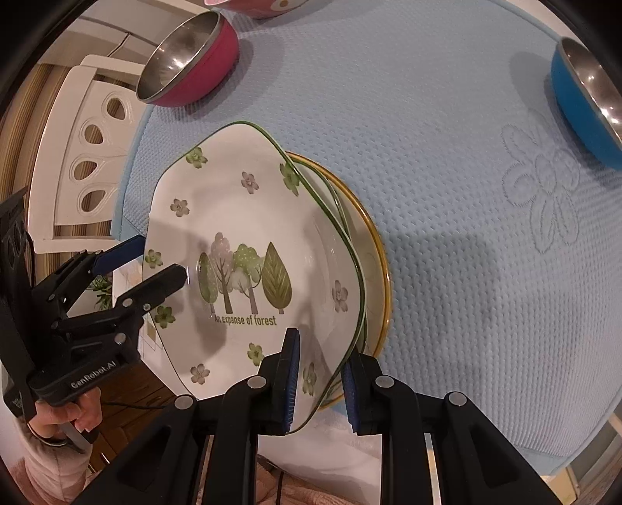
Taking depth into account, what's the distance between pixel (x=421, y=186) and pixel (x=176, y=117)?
22.5 centimeters
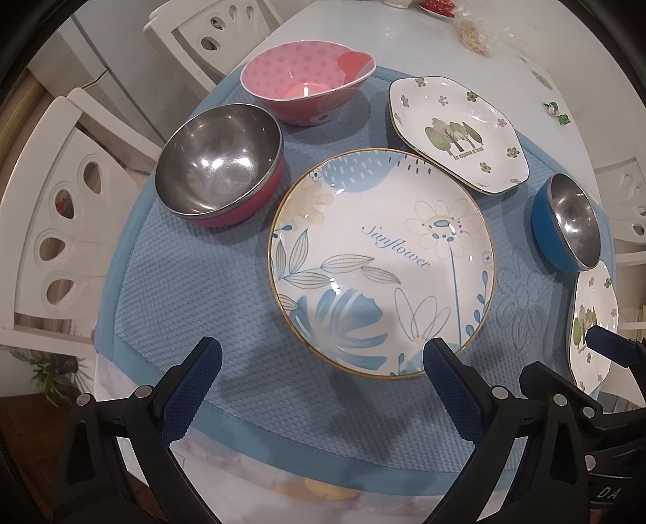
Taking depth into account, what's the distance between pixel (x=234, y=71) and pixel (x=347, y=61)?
19.4 centimeters
